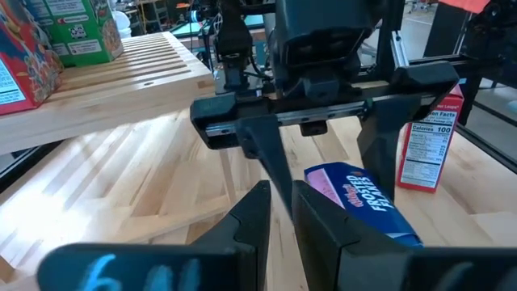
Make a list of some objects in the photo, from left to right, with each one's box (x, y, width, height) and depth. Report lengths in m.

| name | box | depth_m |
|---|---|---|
| wooden slatted shelf | [0, 32, 214, 122] | 0.252 |
| red cereal box | [0, 0, 62, 115] | 0.207 |
| green cereal box | [27, 0, 48, 67] | 0.292 |
| green cereal box | [43, 0, 81, 66] | 0.309 |
| blue cereal box | [305, 162, 117, 85] | 0.151 |

